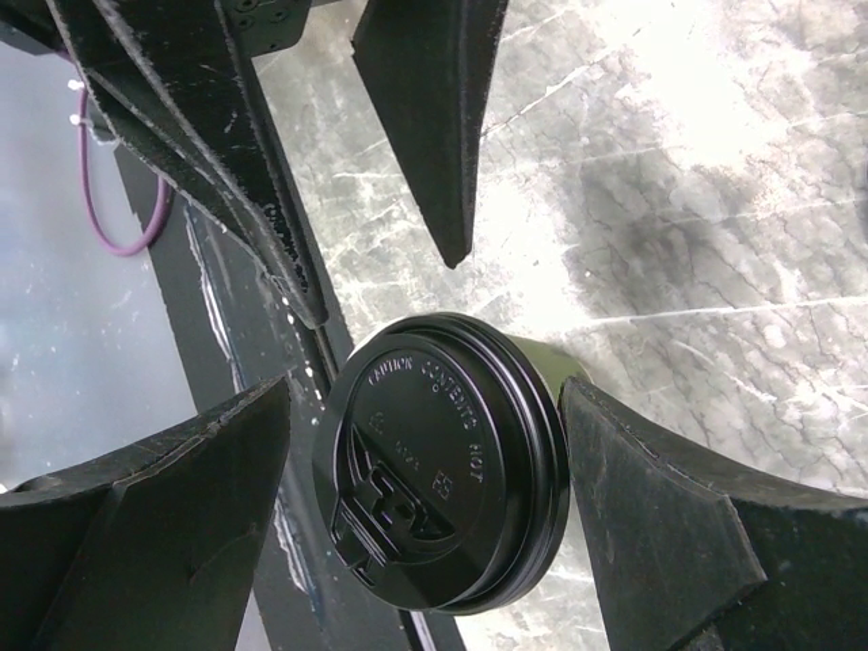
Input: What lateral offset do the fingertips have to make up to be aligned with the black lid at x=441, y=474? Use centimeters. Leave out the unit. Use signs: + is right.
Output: 0.5
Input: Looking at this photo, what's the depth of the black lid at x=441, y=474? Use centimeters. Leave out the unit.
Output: 15.2
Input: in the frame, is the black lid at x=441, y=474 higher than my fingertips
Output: no
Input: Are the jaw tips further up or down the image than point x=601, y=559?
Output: up
